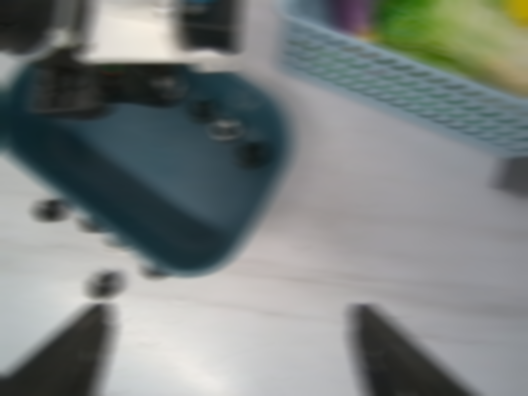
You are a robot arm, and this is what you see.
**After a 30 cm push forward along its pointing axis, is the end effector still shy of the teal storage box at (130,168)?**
no

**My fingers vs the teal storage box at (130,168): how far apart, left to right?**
left: 11.2 cm

